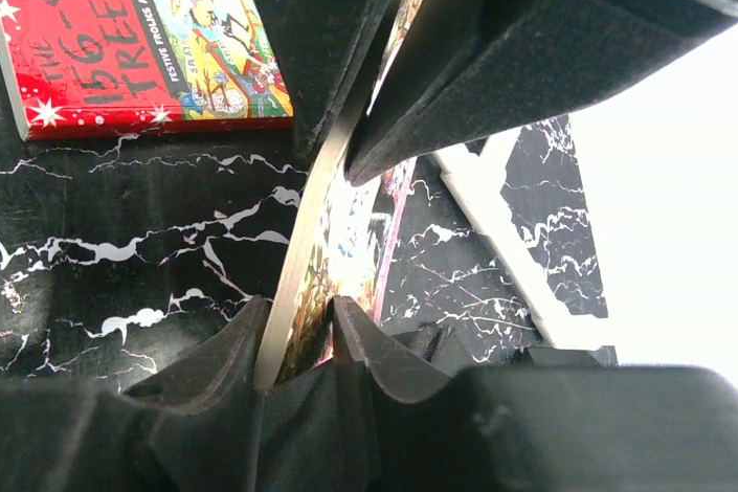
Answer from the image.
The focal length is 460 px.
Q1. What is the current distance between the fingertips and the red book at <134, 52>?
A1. Estimated at 0.146 meters.

